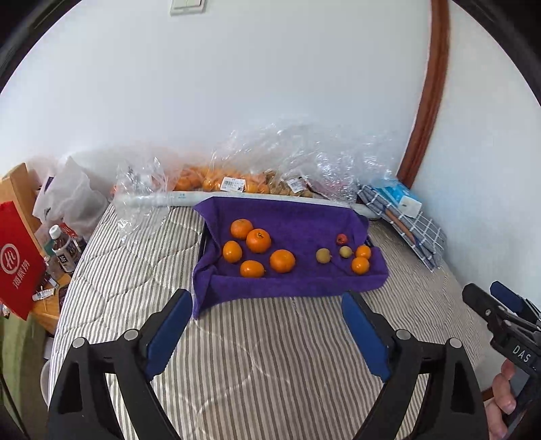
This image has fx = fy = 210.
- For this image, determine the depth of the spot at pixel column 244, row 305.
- Approx. 11.6 inches
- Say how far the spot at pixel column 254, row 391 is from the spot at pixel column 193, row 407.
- Approx. 3.1 inches
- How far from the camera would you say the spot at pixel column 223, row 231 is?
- Approx. 15.5 inches
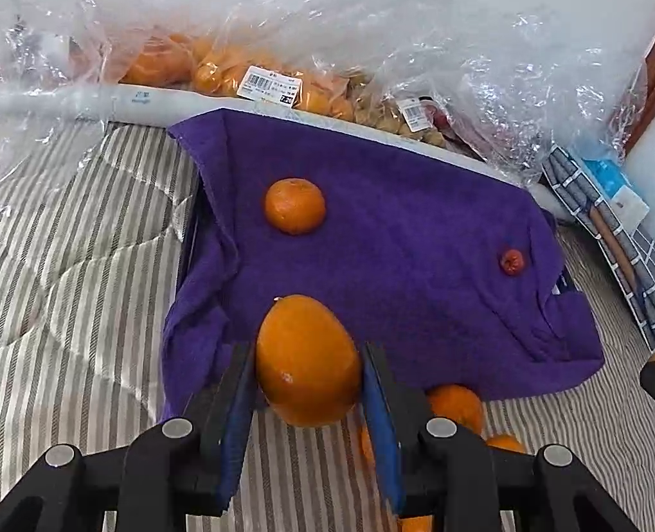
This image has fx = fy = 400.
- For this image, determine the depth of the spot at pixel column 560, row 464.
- Approx. 2.5 inches
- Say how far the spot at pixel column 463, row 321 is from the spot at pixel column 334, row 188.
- Approx. 5.8 inches
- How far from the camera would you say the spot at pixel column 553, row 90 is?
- Approx. 13.6 inches
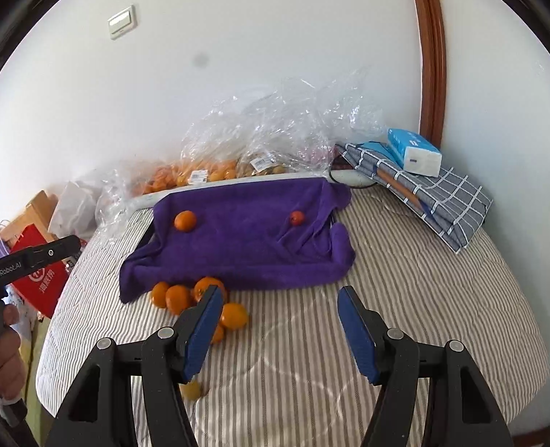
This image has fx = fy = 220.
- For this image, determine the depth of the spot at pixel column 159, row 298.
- Approx. 10.3 inches
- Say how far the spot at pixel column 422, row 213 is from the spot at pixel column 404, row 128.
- Approx. 14.3 inches
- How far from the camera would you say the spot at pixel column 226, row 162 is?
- Approx. 20.1 inches
